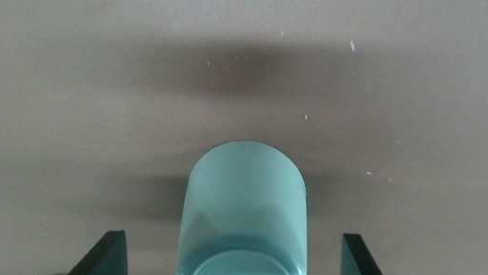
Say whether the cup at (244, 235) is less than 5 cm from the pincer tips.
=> Yes
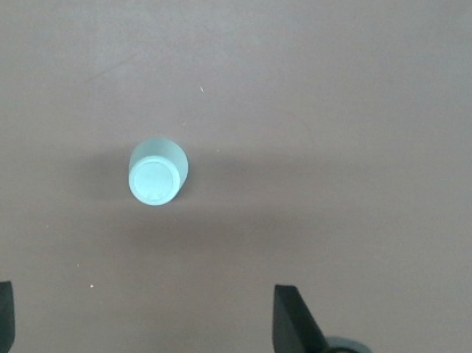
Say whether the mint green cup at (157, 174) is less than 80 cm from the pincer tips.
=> Yes
